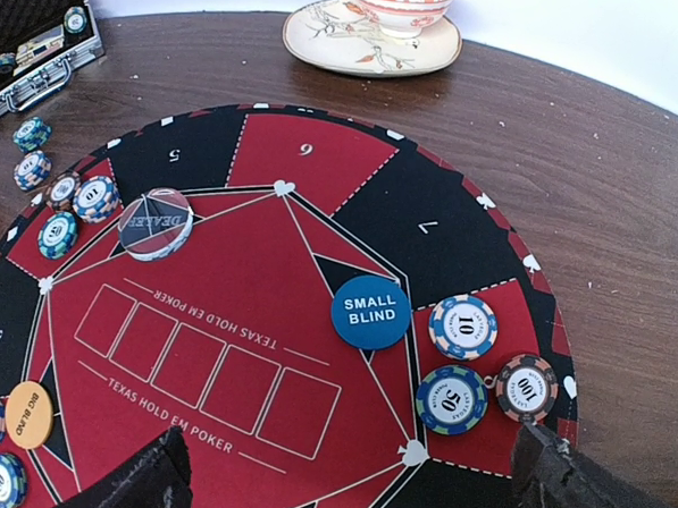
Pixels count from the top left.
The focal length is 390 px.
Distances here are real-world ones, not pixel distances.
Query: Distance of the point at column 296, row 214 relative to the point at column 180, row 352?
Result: 12.4 centimetres
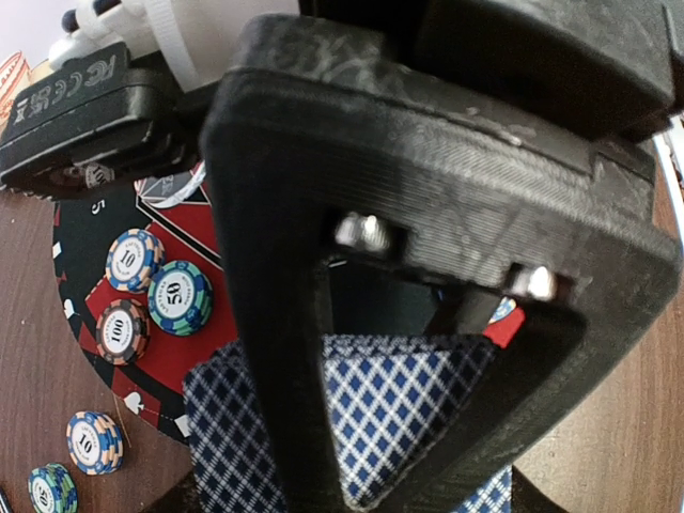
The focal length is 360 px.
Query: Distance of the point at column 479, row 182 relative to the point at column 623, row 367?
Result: 18.9 centimetres
